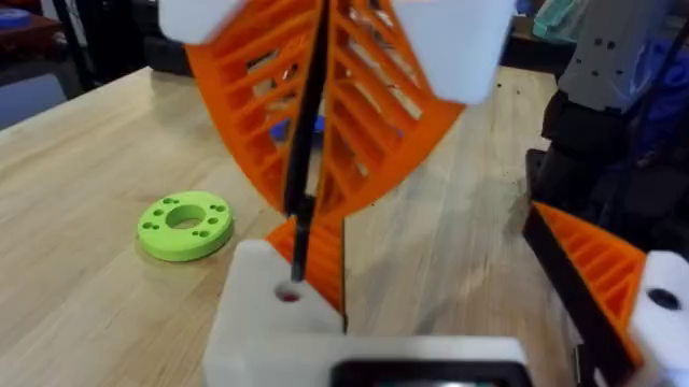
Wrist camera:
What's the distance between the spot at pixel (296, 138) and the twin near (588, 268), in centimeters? 15.1 centimeters
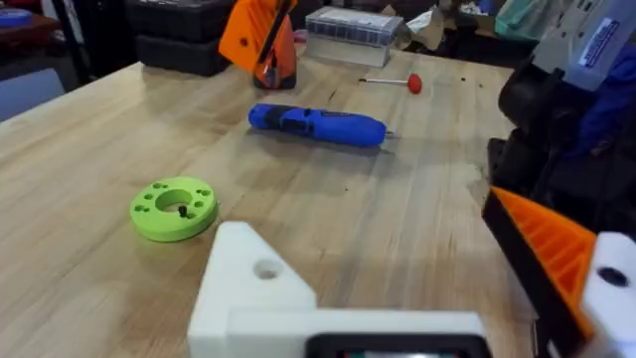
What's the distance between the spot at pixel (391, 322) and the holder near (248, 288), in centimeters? 4.9 centimeters
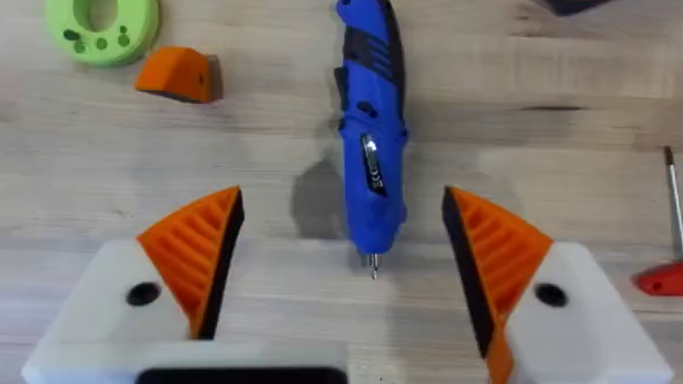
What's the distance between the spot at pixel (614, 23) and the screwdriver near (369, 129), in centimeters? 22.3 centimeters
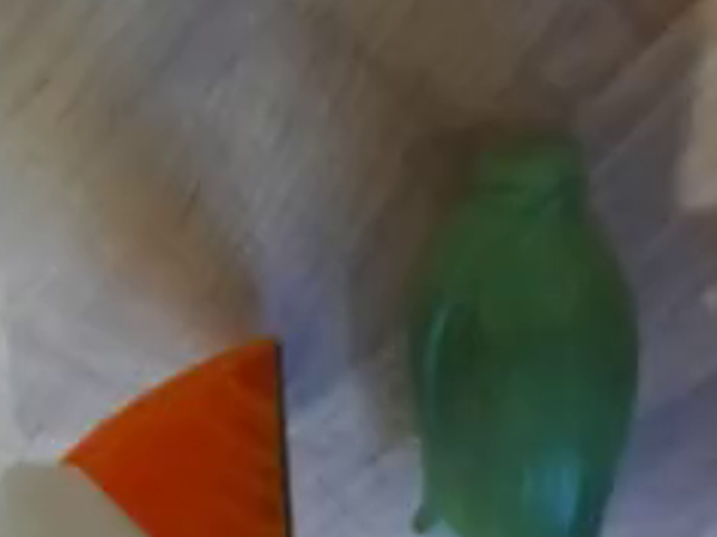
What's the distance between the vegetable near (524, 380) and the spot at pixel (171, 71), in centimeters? 7.5 centimeters
